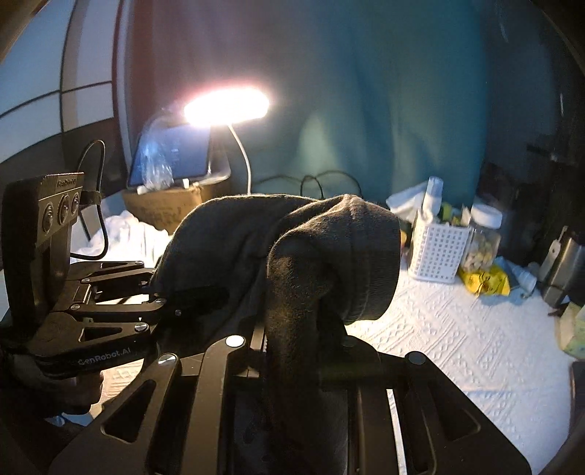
Input: What's the range from the camera to the point at column 380, row 156 in mm? No need to be exact. Tell me briefly.
Output: Depth: 376 mm.
Input: Is it the case that the point at column 233, row 179 lies farther from the camera than the point at column 365, row 121? Reply YES or NO.
Output: YES
Input: Is the point at column 317, row 236 more remote from the camera than the point at column 236, row 239? Reply YES or NO.
Output: NO
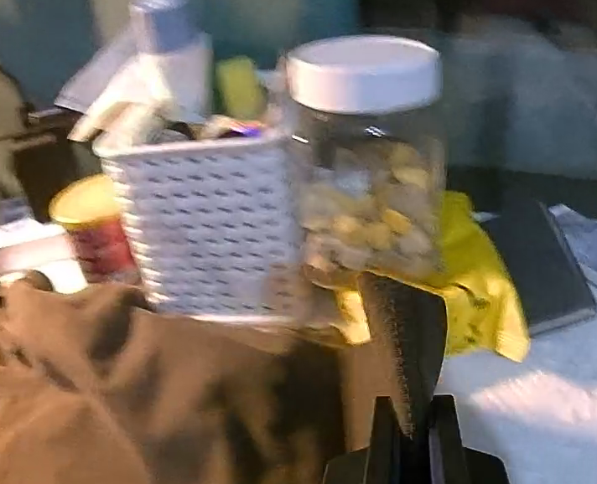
Input: What's the range from the camera to the point at column 500, row 182 in mm? No need to be exact. Tell me briefly.
Output: Depth: 403 mm.
Input: Is it the case that the point at column 212, row 133 lies farther from the camera than the point at column 41, row 23? Reply YES or NO.
Output: NO
Input: Is the point at column 63, row 179 more remote from the camera than the point at column 256, row 129? Reply YES or NO.
Output: YES
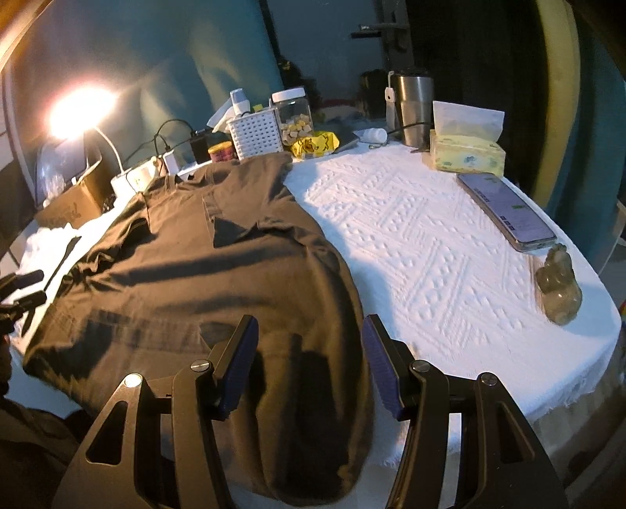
Input: What's the range from the camera to the point at column 374, row 197 in mm? No need to be exact. Tell me briefly.
Output: Depth: 292 mm.
Input: Is it the case that the point at column 134, row 268 lies farther from the camera than the point at column 200, row 306? Reply YES or NO.
Output: YES
Input: Is the point at column 173, row 328 more remote from the camera than the point at column 315, row 416? Reply YES or NO.
Output: YES
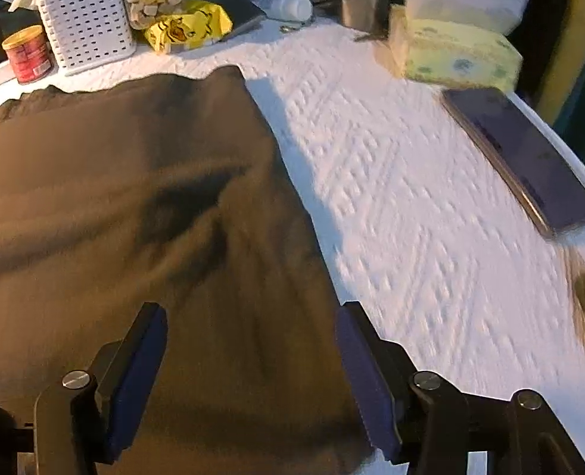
Input: What's the range from the camera to the point at column 419, row 0 in mm? No need to be exact. Tell me briefly.
Output: Depth: 263 mm.
Input: Is it the case that the point at column 36, row 222 lies farther from the camera than the point at column 348, row 118? Reply YES or NO.
Output: NO
Input: Is the point at column 363, row 327 more remote from the camera than the point at column 469, row 284? Reply YES or NO.
Output: NO
